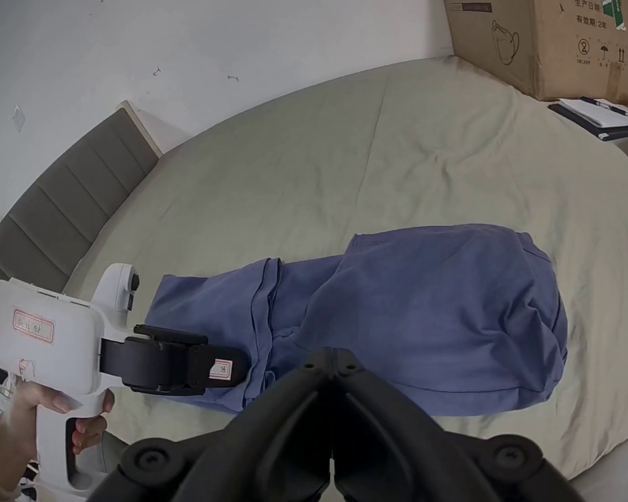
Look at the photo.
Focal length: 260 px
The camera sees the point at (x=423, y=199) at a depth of 11.8 inches.
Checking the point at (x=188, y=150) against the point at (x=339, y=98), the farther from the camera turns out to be the point at (x=188, y=150).
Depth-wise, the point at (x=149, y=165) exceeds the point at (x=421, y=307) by 36.5 inches.
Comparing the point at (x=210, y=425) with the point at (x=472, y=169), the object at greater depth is the point at (x=472, y=169).
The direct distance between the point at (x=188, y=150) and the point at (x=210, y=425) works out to 40.3 inches.
